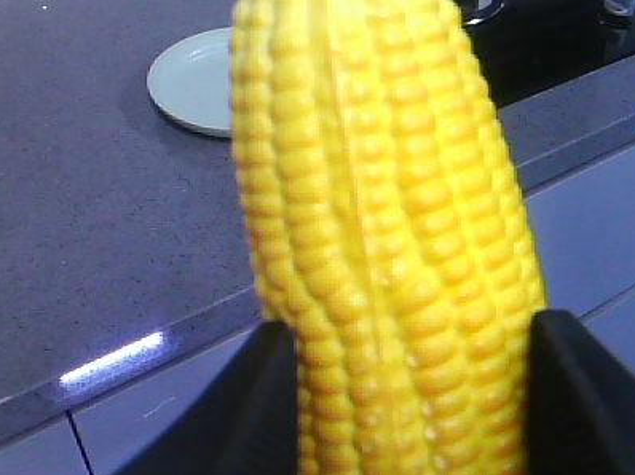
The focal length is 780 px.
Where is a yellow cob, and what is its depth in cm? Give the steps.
Position in the image: (393, 244)
Opposite edges: (248, 228), (518, 186)
Size in the image = sqrt((518 - 248)^2 + (228 - 186)^2) = 273 px
Physical size ≈ 4.2 cm
Depth = focal length * physical size / size in the image = 780 * 4.2 / 273 = 12.0 cm
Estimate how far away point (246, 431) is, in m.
0.085
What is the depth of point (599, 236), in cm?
96.8
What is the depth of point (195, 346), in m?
0.629
